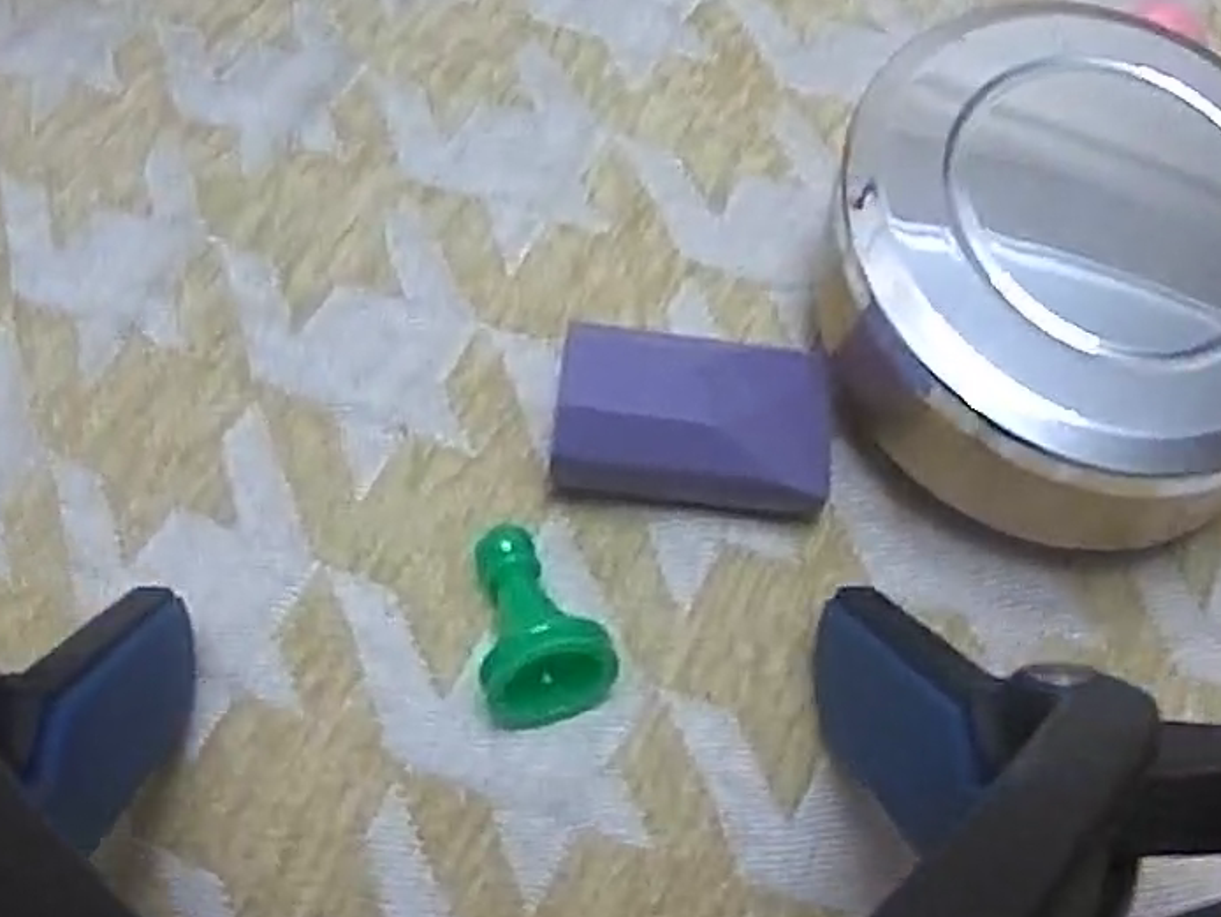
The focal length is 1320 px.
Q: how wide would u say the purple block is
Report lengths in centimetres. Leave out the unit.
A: 2.3
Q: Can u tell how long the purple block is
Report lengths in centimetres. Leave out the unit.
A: 3.7
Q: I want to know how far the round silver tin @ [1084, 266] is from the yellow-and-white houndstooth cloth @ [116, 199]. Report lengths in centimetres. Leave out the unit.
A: 14.9
